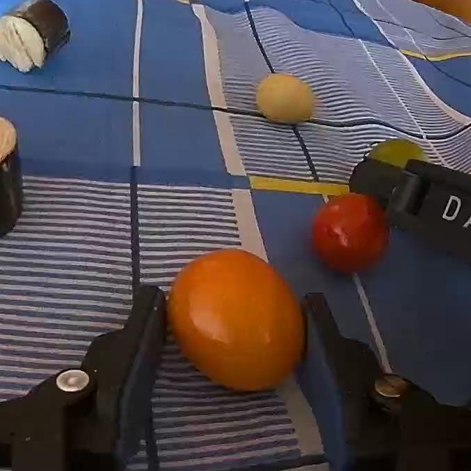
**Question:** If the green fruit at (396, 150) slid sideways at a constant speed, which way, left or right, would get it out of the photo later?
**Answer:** Left.

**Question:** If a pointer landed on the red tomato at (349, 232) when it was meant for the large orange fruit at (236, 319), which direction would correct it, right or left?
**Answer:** Left.

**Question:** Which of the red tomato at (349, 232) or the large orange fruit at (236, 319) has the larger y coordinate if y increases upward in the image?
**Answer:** The red tomato.

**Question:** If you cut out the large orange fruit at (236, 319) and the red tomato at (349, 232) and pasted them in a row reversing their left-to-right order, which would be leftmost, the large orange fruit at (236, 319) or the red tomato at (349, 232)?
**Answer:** The red tomato.

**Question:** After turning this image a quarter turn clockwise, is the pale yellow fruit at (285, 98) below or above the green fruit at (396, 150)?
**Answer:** Above.

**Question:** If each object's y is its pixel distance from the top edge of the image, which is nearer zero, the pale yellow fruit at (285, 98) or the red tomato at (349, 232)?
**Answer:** The pale yellow fruit.

